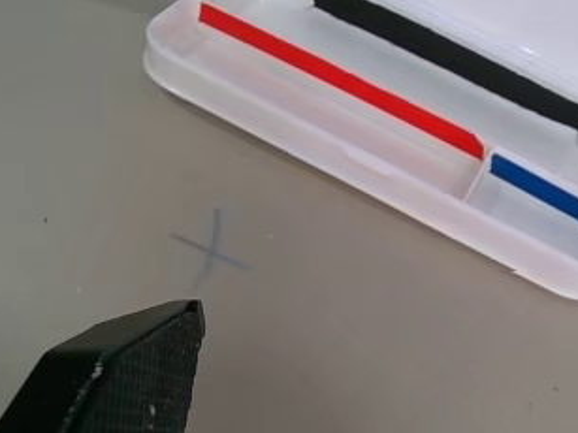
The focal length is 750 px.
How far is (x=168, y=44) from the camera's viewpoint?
301 mm

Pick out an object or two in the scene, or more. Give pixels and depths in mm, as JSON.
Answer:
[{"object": "faint pencilled cross", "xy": [208, 249], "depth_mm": 253}]

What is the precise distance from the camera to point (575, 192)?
28.8 cm

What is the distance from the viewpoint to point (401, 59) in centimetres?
33.4

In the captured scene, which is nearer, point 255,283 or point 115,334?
point 115,334

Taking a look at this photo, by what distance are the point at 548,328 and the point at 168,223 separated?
13.4 centimetres

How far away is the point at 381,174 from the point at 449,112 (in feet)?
0.238

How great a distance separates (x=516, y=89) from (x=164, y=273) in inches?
7.00

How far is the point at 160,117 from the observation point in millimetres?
293

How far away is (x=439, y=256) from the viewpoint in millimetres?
264

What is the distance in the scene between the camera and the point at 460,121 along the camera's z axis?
1.029 ft

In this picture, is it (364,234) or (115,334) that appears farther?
(364,234)

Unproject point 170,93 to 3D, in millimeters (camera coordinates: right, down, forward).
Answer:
(-45, -48, 303)

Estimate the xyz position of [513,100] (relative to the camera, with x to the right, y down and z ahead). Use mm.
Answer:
(100, -52, 325)

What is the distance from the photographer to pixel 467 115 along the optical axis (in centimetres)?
31.6

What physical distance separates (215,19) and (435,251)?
0.428 feet

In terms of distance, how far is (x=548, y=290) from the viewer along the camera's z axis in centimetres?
25.5
